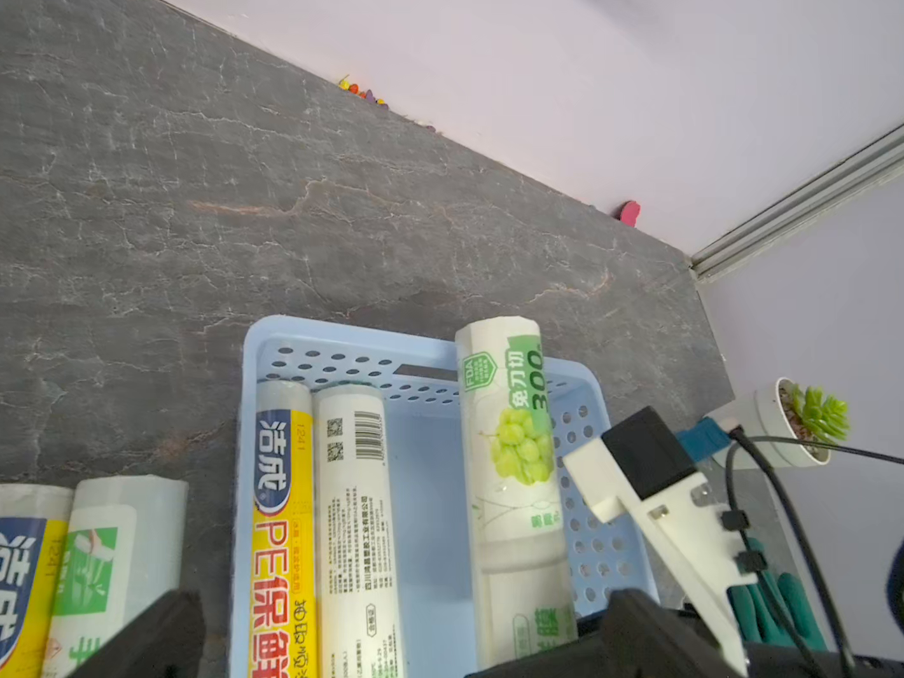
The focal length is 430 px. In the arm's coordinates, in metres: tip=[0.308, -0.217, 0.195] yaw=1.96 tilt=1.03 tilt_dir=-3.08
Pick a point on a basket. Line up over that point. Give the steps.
Basket: pixel (311, 352)
Where the gripper would land: (253, 609)
Gap right in the picture ≈ 0.006 m
Gap up in the picture ≈ 0.117 m
Picture right, in the arm's axes = (cos(yaw), sin(yaw)) = (cos(1.96), sin(1.96)) = (-0.379, 0.925)
Picture up, in the arm's axes = (-sin(yaw), cos(yaw)) = (-0.925, -0.379)
Move = gap right * picture right + gap up * picture up = 0.006 * (-0.379, 0.925) + 0.117 * (-0.925, -0.379) = (-0.110, -0.039) m
Goal = tip + move = (0.308, -0.217) + (-0.110, -0.039) = (0.198, -0.256) m
Length of the move = sqrt((-0.110)^2 + (-0.039)^2) = 0.117 m
Lined up already (within 0.02 m)? 0.117 >= 0.02, so no
